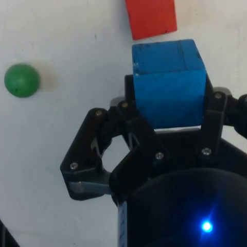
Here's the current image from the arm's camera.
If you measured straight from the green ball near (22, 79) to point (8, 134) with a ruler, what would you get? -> Around 0.137 m.
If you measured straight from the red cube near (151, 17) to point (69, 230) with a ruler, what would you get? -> Around 0.475 m.
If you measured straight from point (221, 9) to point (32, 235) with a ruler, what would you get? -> Around 0.555 m.
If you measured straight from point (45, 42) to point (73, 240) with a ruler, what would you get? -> Around 0.434 m.
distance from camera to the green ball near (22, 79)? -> 0.397 m.
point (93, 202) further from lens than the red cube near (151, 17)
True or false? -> True
